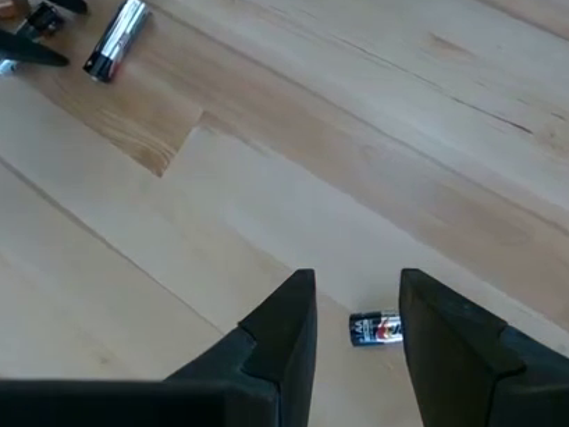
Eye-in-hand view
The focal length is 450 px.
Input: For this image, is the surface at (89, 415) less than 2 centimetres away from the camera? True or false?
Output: false
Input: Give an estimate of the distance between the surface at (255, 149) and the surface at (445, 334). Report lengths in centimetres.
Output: 17.0 centimetres
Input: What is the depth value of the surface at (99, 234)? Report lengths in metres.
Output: 0.248 metres
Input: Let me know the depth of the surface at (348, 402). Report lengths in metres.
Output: 0.198 metres
